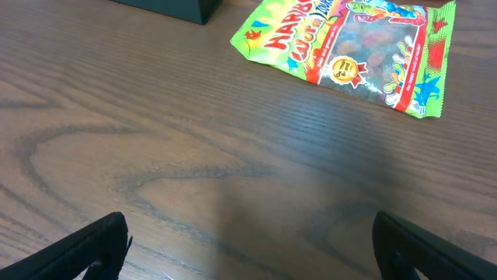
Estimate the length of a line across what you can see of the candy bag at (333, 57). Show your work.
Physical size ≈ 17.8 cm
Opposite edges: (245, 57), (445, 59)
Apparent size = √((445 − 245)² + (59 − 57)²) = 200 px
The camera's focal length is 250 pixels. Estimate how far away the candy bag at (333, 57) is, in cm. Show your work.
Depth = focal length × physical size ÷ apparent size = 250 × 17.8 ÷ 200 = 22.2 cm
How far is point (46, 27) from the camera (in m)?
0.268
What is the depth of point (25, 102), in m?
0.223
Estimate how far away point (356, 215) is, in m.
0.178
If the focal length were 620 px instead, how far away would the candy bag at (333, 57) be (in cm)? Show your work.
Depth = focal length × physical size ÷ apparent size = 620 × 17.8 ÷ 200 = 55.2 cm
